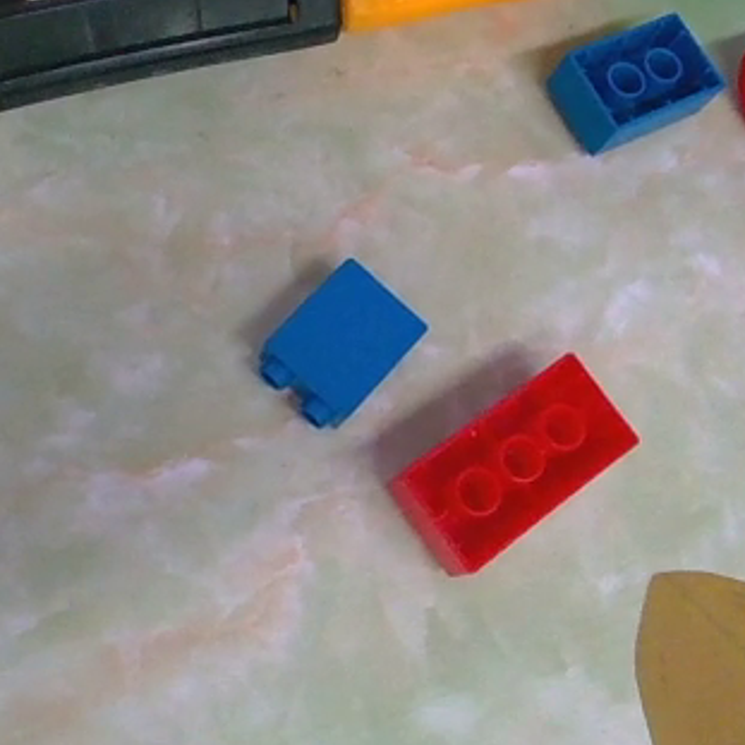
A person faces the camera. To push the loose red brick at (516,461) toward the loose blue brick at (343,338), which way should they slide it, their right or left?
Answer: Right
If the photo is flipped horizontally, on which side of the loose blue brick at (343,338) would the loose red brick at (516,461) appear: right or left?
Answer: Left
